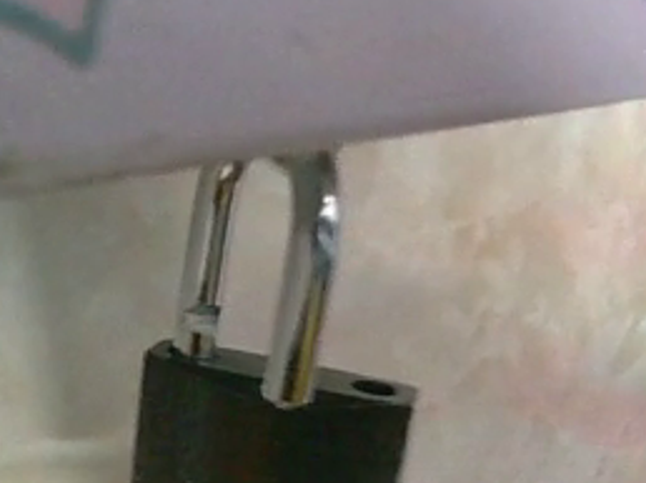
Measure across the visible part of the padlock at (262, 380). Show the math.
Real span: about 3.2 cm
Opposite edges: (143, 367), (414, 397)
Apparent span = sqrt((414 - 143)^2 + (397 - 367)^2) = 273 px
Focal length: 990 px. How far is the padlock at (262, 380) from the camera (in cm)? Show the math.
Distance = focal length * real span / apparent span = 990 * 3.2 / 273 = 11.6 cm
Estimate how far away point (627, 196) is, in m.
0.297
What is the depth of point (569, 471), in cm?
29.1
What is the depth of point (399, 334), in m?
0.203
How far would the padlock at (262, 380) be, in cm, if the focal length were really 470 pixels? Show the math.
Distance = focal length * real span / apparent span = 470 * 3.2 / 273 = 5.5 cm
